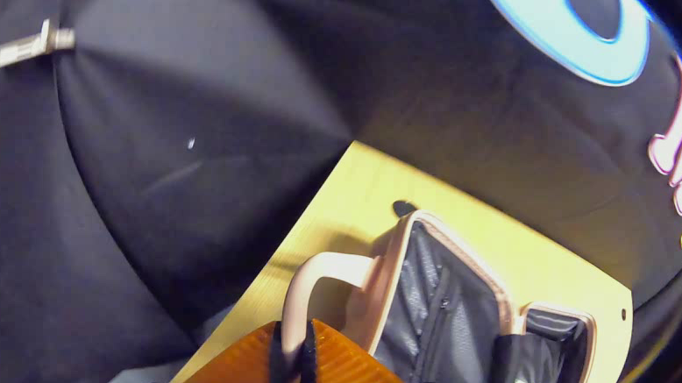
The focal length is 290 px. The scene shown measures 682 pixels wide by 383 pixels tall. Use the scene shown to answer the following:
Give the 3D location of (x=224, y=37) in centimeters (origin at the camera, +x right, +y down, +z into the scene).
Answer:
(-14.7, -24.1, 30.3)

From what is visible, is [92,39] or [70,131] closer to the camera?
[92,39]

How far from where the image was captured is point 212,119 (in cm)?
37.7

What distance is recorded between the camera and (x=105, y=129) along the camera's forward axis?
0.257 meters

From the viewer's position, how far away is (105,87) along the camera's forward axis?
0.229 meters

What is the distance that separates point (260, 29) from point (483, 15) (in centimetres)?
29.8

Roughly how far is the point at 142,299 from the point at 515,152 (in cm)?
68.9

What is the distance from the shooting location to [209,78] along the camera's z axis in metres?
0.329

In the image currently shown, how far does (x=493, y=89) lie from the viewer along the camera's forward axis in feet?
1.067

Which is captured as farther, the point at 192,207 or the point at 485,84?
the point at 192,207

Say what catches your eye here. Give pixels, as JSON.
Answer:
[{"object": "pink handle", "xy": [316, 276]}]

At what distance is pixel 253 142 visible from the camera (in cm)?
45.2

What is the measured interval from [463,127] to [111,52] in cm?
50.5

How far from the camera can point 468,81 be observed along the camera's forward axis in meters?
0.333

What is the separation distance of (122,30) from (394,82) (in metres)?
0.380

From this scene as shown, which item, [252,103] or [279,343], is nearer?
[279,343]

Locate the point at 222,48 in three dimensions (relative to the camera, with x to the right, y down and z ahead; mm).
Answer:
(-153, -224, 312)

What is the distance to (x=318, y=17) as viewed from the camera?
312 millimetres
